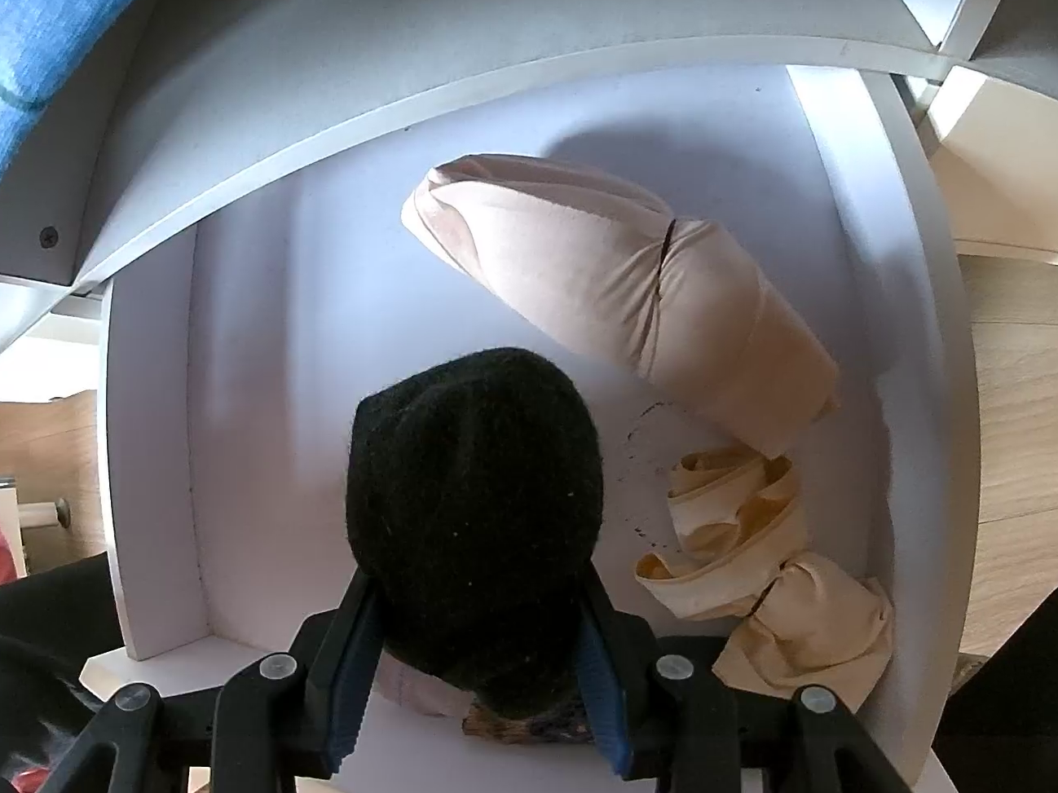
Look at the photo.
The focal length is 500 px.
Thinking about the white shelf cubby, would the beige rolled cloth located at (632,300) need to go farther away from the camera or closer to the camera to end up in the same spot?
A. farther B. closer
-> A. farther
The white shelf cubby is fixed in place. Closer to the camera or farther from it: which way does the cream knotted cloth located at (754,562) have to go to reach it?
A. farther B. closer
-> A. farther
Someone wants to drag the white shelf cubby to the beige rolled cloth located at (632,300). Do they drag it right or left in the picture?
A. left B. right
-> B. right
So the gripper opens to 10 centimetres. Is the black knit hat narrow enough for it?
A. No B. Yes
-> B. Yes
